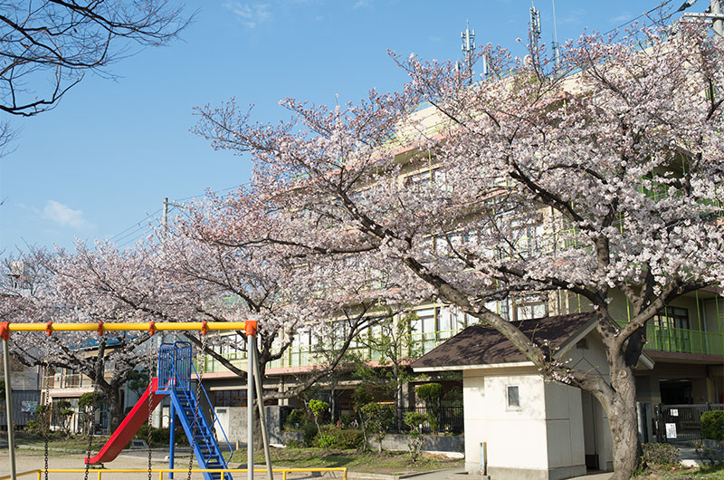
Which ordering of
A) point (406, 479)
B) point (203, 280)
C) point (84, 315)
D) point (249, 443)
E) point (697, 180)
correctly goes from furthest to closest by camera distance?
point (84, 315)
point (203, 280)
point (406, 479)
point (697, 180)
point (249, 443)

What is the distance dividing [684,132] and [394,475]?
36.4 feet

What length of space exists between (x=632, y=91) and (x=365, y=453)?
1450cm

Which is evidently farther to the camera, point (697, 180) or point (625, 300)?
point (625, 300)

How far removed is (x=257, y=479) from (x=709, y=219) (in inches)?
512

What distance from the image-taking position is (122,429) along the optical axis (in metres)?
18.7

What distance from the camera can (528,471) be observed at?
1553cm

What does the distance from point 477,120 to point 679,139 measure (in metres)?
4.48

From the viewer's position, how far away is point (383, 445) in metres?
23.8

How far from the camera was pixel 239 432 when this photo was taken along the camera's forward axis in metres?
30.1

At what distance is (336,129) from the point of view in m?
15.7

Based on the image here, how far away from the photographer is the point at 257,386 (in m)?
11.3

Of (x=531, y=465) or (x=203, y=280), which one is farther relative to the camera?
(x=203, y=280)

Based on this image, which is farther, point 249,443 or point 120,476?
point 120,476

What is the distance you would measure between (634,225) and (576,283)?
5.58ft

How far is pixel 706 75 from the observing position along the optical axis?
46.3 feet

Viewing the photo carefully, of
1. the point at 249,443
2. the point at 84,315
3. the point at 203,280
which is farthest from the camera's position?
the point at 84,315

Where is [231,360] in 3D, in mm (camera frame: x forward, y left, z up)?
(39875, 7854, -7256)

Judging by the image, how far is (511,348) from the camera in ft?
54.2

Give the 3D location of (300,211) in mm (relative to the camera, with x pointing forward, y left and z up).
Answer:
(17812, 1663, 765)

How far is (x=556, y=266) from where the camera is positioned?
1449 cm

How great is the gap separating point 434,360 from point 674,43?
9567mm

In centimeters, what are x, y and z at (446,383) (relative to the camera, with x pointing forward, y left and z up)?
(3178, -405, -687)
